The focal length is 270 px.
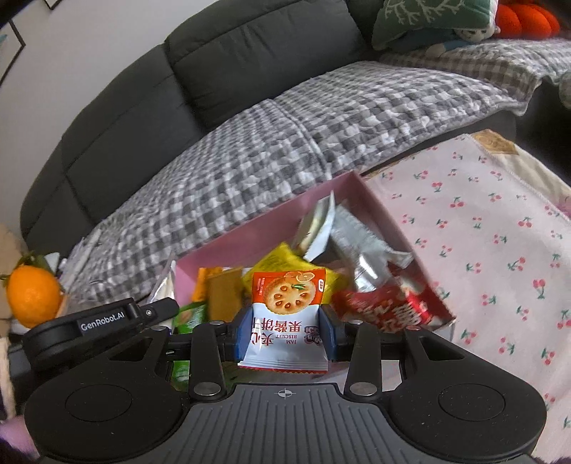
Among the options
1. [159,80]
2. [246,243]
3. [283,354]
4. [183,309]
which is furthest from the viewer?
[159,80]

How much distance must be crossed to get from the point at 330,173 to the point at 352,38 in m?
0.601

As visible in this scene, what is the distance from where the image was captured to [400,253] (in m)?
0.167

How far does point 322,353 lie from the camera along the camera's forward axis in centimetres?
12.2

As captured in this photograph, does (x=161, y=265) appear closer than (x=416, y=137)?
No

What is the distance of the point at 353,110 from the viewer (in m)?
0.325

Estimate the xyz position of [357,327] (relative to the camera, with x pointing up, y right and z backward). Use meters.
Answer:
(-0.030, 0.027, -0.094)

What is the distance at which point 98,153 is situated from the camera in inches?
28.66

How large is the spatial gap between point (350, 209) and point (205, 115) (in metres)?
0.637

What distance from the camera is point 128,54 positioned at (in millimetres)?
699

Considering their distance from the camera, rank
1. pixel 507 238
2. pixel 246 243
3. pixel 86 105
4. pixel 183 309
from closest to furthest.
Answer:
pixel 507 238
pixel 183 309
pixel 246 243
pixel 86 105

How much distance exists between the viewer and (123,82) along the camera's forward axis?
670 millimetres

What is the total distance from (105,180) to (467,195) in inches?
39.05

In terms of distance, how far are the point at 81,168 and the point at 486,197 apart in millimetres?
1130

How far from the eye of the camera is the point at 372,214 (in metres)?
0.236

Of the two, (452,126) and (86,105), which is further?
(86,105)

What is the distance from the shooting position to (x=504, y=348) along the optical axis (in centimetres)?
12.4

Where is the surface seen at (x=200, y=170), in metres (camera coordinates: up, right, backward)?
(0.135, -0.151, -0.441)

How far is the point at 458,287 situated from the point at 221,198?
294 millimetres

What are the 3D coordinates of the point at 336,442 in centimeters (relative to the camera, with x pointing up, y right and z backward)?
(-3.8, 1.0, -4.1)

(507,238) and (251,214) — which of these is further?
(251,214)

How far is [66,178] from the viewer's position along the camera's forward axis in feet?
2.507

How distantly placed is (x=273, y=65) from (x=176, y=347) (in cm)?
74.2
